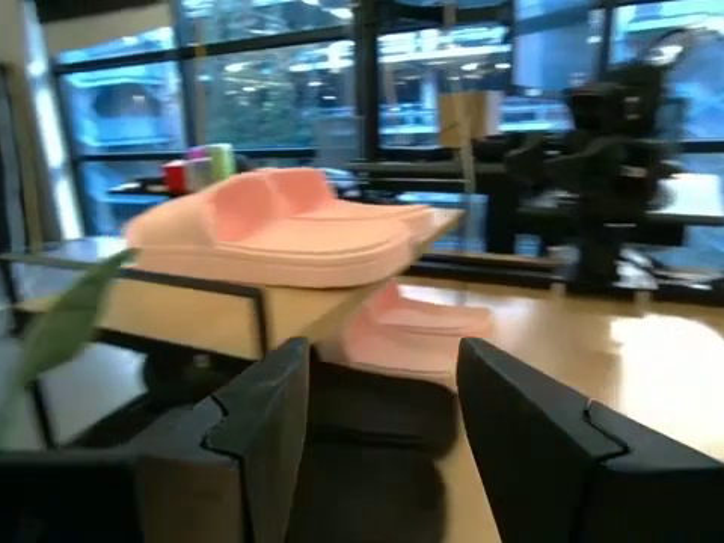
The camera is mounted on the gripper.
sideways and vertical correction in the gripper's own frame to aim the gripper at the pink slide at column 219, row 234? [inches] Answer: Shift 3.9 in left and 1.4 in down.
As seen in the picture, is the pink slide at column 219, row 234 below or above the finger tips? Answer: The pink slide at column 219, row 234 appears above the finger tips in the picture.
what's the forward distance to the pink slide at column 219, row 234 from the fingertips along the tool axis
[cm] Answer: About 23.9 cm along the axis.
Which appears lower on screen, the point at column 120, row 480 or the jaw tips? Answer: In the photo, the point at column 120, row 480 appears lower than the jaw tips.
